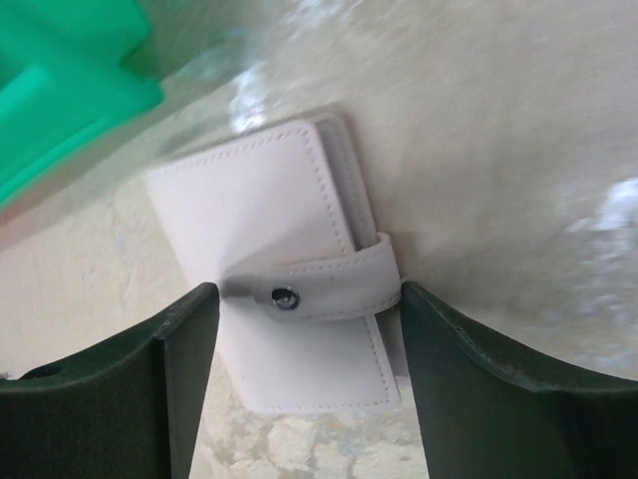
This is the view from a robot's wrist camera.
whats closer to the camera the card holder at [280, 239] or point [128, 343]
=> Pretty sure it's point [128, 343].
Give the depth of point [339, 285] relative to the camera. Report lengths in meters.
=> Roughly 0.141 m from the viewpoint.
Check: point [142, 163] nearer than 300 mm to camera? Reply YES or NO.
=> YES
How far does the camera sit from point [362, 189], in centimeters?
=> Roughly 13.8 cm from the viewpoint.
